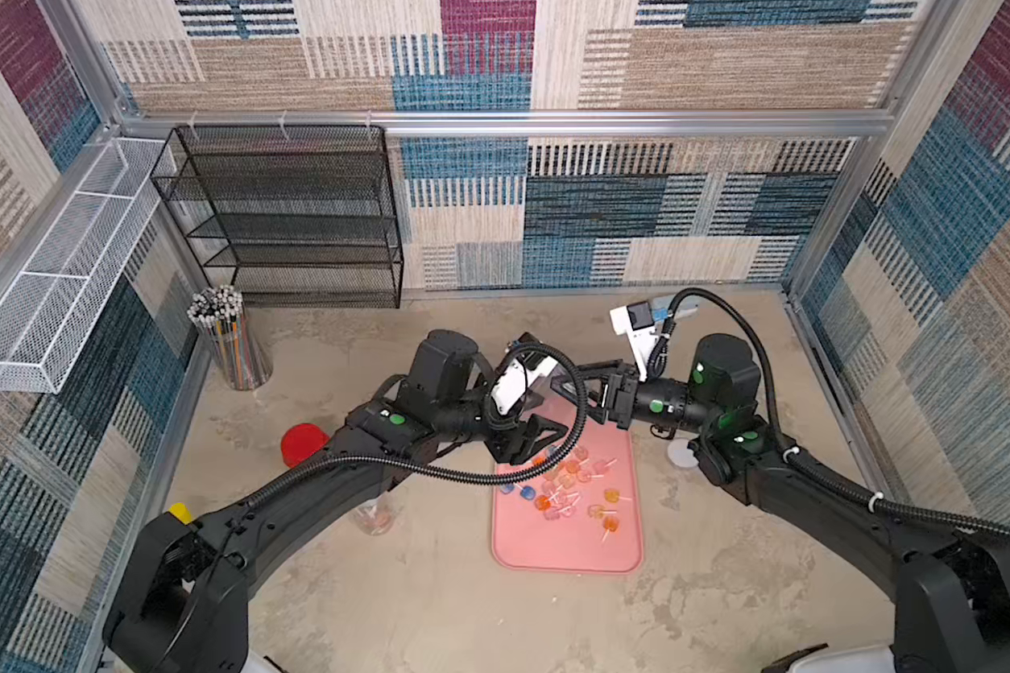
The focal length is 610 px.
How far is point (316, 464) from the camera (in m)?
0.54
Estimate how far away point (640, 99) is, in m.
0.96
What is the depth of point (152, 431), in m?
1.06
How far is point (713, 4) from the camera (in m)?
0.85
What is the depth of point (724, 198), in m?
1.12
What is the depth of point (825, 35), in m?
0.89
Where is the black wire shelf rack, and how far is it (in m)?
(284, 216), 1.125 m
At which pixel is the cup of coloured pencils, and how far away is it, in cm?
(221, 310), 95.9 cm
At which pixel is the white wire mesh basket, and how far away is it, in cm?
(112, 198), 89.2 cm
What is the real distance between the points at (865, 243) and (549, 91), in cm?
60.9
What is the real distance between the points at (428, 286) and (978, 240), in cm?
89.0
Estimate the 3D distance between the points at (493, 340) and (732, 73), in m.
0.59
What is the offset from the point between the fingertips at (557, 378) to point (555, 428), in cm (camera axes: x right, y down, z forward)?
-0.7, 5.9, -3.2
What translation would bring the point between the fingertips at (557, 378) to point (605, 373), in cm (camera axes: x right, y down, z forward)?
4.7, -0.8, -6.5
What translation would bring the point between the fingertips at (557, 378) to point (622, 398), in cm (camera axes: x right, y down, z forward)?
6.5, 2.0, -7.3
